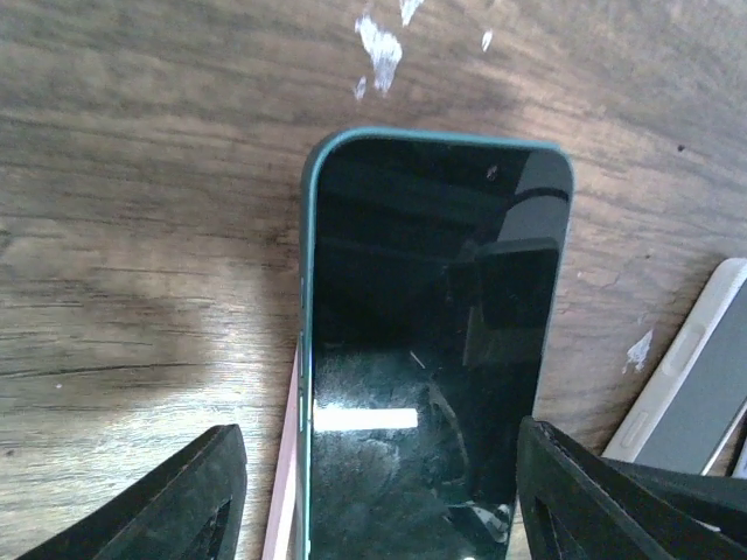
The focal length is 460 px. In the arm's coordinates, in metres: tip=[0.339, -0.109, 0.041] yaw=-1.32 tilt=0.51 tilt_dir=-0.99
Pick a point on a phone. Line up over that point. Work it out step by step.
Phone: at (434, 230)
Going straight down, the gripper lands at: (354, 420)
Error right in the image ≈ 0.019 m
Error up in the image ≈ 0.043 m
Image right, in the arm's axes = (cos(yaw), sin(yaw)) = (cos(-1.32), sin(-1.32)) = (0.248, -0.969)
Image up, in the arm's axes = (-sin(yaw), cos(yaw)) = (0.969, 0.248)
Move = error right × image right + error up × image up = 0.019 × (0.248, -0.969) + 0.043 × (0.969, 0.248) = (0.046, -0.008) m
Goal = tip + move = (0.339, -0.109) + (0.046, -0.008) = (0.385, -0.117) m
Length of the move = √(0.046² + (-0.008)²) = 0.047 m
Lined up before moving (within 0.02 m)? 0.047 ≥ 0.02, so no
